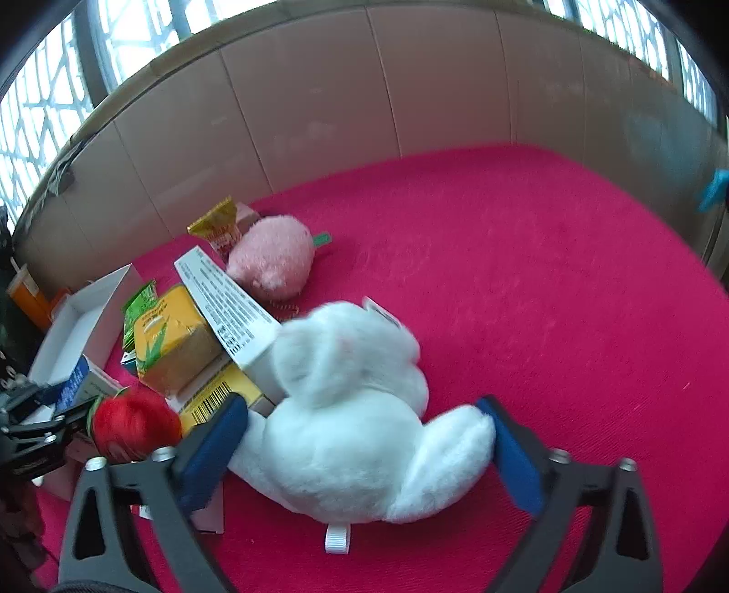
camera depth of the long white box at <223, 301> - 5.9 inches.
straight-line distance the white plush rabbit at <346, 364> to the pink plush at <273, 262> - 4.6 inches.
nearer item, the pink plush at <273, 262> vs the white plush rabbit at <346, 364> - The white plush rabbit.
